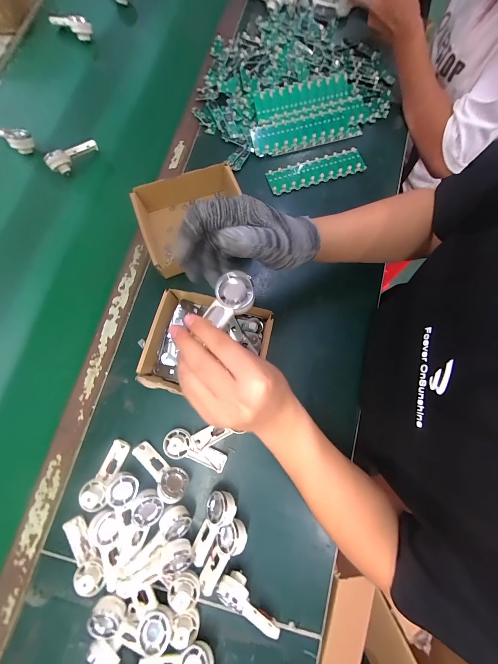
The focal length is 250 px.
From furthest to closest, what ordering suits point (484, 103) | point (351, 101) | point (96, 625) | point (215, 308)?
point (351, 101), point (484, 103), point (96, 625), point (215, 308)

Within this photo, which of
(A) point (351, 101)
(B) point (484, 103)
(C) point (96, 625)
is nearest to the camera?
(C) point (96, 625)

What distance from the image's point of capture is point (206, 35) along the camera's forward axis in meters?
0.735

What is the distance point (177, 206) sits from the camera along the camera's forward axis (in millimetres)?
446

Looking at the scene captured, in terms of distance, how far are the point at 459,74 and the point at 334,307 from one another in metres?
0.506

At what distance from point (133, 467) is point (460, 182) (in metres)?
0.563

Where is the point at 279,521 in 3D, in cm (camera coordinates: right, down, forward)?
(4.3, 27.1, 36.2)

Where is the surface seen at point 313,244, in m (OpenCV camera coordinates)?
(0.070, -0.096, 0.276)

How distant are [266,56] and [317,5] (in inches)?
6.60

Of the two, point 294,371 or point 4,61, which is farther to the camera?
point 4,61

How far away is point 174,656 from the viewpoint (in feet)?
1.036

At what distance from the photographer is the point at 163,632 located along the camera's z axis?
0.307 meters

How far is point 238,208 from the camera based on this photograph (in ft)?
0.774

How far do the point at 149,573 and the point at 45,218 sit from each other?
0.629m

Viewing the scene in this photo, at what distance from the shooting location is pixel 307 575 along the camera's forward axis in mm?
352

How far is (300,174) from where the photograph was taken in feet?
1.534

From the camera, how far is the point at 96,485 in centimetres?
35.2

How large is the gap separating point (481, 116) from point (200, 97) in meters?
0.485

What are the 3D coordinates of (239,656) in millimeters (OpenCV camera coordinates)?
(-13, 421, 328)

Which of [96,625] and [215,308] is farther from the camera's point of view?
[96,625]

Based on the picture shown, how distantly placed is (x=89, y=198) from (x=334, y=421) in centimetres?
61.7

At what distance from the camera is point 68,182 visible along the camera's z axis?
0.478m

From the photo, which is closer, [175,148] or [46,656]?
[46,656]
